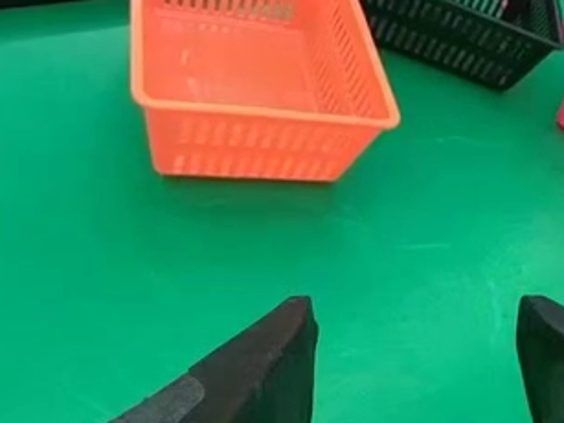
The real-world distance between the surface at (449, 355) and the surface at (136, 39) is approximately 19.6 centimeters.
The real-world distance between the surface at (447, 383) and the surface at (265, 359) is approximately 20.6 centimeters.
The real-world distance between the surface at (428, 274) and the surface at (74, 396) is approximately 16.9 centimeters.
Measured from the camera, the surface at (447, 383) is 26.1 centimeters away.
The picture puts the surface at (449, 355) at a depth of 27.1 centimeters.
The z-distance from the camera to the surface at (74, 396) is 22.5 centimeters.
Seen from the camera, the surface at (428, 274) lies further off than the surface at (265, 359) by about 21.8 centimeters.
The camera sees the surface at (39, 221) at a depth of 26.5 centimeters.
